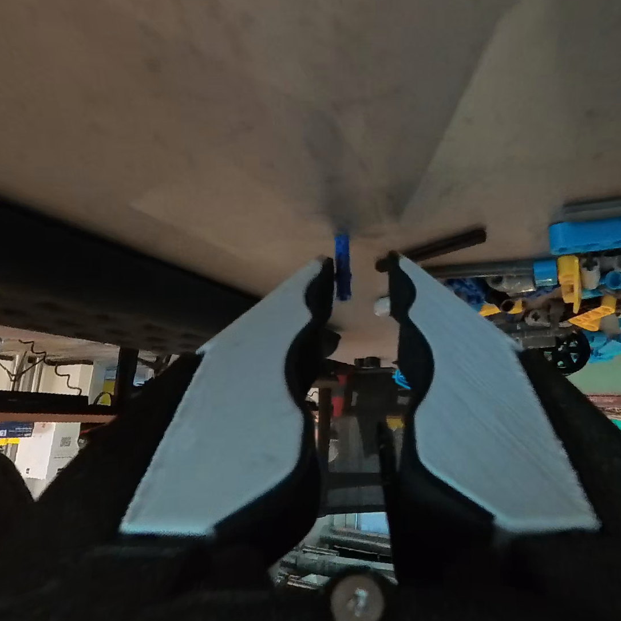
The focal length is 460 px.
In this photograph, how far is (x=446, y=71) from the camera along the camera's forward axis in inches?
3.25

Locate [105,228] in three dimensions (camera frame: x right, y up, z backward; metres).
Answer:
(-0.068, 0.029, -0.168)

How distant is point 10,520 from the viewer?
0.29 metres

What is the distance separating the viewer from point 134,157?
12.1cm

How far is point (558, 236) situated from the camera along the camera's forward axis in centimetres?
13.3

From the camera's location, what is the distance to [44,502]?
0.07 meters

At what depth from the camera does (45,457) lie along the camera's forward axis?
1852mm

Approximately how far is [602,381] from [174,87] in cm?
66.7

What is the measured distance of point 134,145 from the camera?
11.6cm

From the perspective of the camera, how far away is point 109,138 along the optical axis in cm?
11.4

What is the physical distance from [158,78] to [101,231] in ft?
0.30

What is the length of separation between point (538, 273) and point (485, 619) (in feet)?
0.46

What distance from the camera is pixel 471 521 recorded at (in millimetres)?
63

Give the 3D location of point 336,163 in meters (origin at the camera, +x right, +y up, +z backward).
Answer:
(0.008, 0.037, -0.116)

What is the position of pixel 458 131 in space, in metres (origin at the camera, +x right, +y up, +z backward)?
(0.034, 0.040, -0.099)
